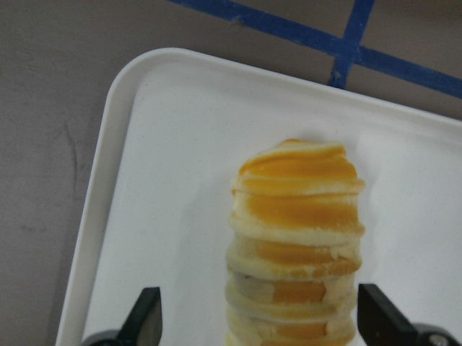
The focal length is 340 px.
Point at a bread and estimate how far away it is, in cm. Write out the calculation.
Pixel: (296, 246)
Edges: (232, 240), (359, 248)
Size in the image = sqrt((359 - 232)^2 + (248 - 240)^2) = 127 px
True size: about 6.0 cm
Depth = focal length * true size / size in the image = 340 * 6.0 / 127 = 16.1 cm
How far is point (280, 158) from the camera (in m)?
0.156
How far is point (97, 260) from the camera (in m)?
0.189
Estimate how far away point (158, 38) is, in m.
0.179
